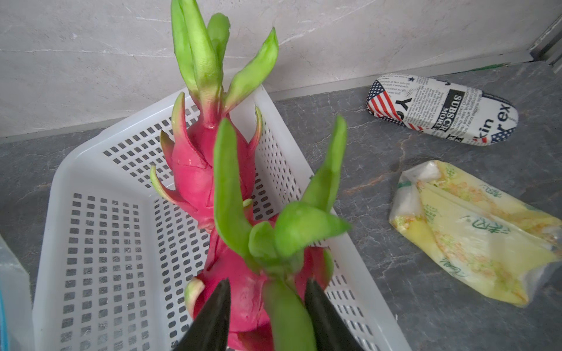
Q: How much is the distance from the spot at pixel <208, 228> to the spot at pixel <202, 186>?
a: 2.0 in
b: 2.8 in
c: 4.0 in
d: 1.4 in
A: a
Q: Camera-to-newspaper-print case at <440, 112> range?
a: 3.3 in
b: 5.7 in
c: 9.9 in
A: c
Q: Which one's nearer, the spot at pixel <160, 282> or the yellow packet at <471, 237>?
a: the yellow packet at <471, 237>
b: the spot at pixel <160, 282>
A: a
